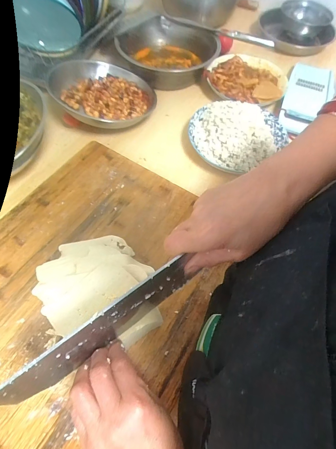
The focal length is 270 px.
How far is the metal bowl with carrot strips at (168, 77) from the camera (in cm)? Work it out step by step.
Endpoints: (115, 47), (220, 47)
True size ≈ 26.8 cm
Apparent size = 220 - 115 = 105 px
Depth = focal length × true size / apparent size = 270 × 26.8 / 105 = 68.9 cm
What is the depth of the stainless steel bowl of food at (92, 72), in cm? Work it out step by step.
Endpoints: (47, 77), (154, 108)
True size ≈ 24.4 cm
Apparent size = √((154 - 47)² + (108 - 77)²) = 111 px
Depth = focal length × true size / apparent size = 270 × 24.4 / 111 = 59.4 cm
